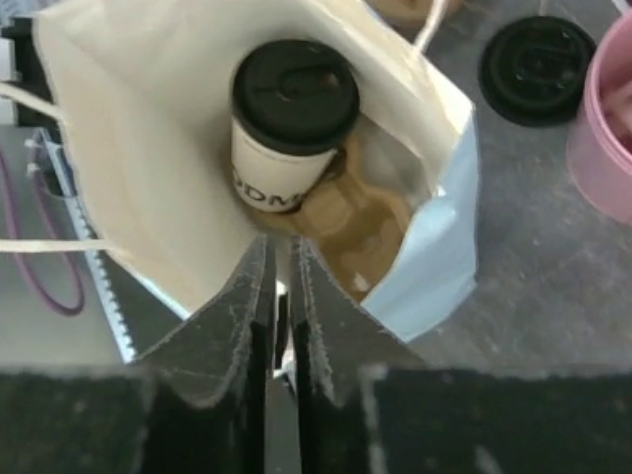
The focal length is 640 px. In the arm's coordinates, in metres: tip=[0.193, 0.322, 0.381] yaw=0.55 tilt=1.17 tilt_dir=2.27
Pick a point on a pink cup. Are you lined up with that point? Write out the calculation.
Pink cup: at (618, 176)
Where the gripper would land if lowered straight down: (438, 312)
Offset right in the picture ≈ 0.113 m
Offset up in the picture ≈ 0.068 m
Picture right, in the arm's axes = (cos(yaw), sin(yaw)) = (cos(0.55), sin(0.55)) = (0.853, 0.523)
Picture up, in the arm's axes = (-sin(yaw), cos(yaw)) = (-0.523, 0.853)
Move = offset right × picture right + offset up × picture up = 0.113 × (0.853, 0.523) + 0.068 × (-0.523, 0.853) = (0.061, 0.117) m
Target = tip + move = (0.193, 0.322) + (0.061, 0.117) = (0.254, 0.439) m
Distance to move = √(0.061² + 0.117²) = 0.132 m
Lined up (within 0.02 m)? 0.132 ≥ 0.02, so no
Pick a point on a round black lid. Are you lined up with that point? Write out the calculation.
Round black lid: at (297, 95)
Where the gripper would land if lowered straight down: (438, 312)
Offset right in the picture ≈ -0.071 m
Offset up in the picture ≈ 0.135 m
Picture right, in the arm's axes = (cos(yaw), sin(yaw)) = (cos(0.55), sin(0.55)) = (0.853, 0.523)
Picture up, in the arm's axes = (-sin(yaw), cos(yaw)) = (-0.523, 0.853)
Move = offset right × picture right + offset up × picture up = -0.071 × (0.853, 0.523) + 0.135 × (-0.523, 0.853) = (-0.131, 0.078) m
Target = tip + move = (0.193, 0.322) + (-0.131, 0.078) = (0.062, 0.400) m
Distance to move = √((-0.131)² + 0.078²) = 0.152 m
Lined up (within 0.02 m)? 0.152 ≥ 0.02, so no
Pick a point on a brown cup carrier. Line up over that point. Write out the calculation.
Brown cup carrier: at (354, 219)
Where the gripper would land if lowered straight down: (438, 312)
Offset right in the picture ≈ -0.056 m
Offset up in the picture ≈ 0.069 m
Picture right, in the arm's axes = (cos(yaw), sin(yaw)) = (cos(0.55), sin(0.55)) = (0.853, 0.523)
Picture up, in the arm's axes = (-sin(yaw), cos(yaw)) = (-0.523, 0.853)
Move = offset right × picture right + offset up × picture up = -0.056 × (0.853, 0.523) + 0.069 × (-0.523, 0.853) = (-0.084, 0.030) m
Target = tip + move = (0.193, 0.322) + (-0.084, 0.030) = (0.109, 0.352) m
Distance to move = √((-0.084)² + 0.030²) = 0.089 m
Lined up before moving (within 0.02 m)? 0.089 ≥ 0.02, so no
